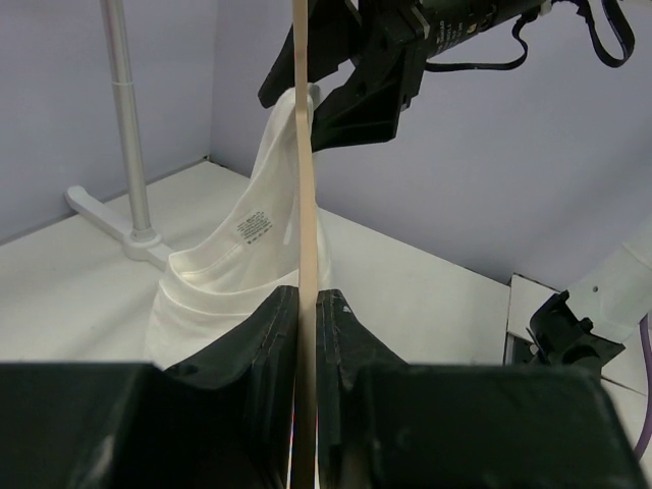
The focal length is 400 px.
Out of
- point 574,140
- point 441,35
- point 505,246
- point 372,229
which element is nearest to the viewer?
point 441,35

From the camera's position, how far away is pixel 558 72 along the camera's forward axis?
60.6cm

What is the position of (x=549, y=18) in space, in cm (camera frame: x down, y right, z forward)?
(-34.2, 33.6, 58.1)

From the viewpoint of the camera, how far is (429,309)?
0.639m

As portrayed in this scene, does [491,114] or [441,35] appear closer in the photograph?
[441,35]

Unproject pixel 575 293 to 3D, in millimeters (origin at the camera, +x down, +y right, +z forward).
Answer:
(50, 290, 452)

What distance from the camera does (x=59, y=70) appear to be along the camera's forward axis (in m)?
0.573

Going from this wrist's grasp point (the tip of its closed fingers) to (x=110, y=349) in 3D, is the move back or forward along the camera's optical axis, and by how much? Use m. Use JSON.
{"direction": "forward", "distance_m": 0.309}

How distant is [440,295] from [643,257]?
31.1 cm

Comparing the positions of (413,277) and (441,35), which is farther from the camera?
(413,277)

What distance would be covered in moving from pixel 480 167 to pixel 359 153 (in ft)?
0.764

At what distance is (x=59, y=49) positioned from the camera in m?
0.561

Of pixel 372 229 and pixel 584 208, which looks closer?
pixel 584 208

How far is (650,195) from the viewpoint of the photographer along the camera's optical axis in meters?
0.627

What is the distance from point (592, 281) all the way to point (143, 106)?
760 mm

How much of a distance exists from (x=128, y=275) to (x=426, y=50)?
49.7 centimetres

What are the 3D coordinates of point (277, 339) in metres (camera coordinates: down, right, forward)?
(0.021, -0.010, 0.093)

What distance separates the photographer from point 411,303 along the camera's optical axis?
642 mm

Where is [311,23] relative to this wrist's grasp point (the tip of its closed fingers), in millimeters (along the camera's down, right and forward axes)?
(-163, -1, 105)

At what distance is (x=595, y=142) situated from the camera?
62.6 centimetres

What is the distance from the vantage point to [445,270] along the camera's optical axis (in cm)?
74.3

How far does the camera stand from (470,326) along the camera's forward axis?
62.3 centimetres

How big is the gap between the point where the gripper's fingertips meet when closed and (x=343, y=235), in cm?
62.5

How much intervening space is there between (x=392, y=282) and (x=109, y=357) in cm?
43.2

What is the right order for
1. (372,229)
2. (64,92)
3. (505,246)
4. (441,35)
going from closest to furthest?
(441,35)
(64,92)
(505,246)
(372,229)

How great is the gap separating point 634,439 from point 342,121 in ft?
1.847

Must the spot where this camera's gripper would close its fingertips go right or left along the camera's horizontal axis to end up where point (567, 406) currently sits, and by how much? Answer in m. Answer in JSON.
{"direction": "right", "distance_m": 0.025}
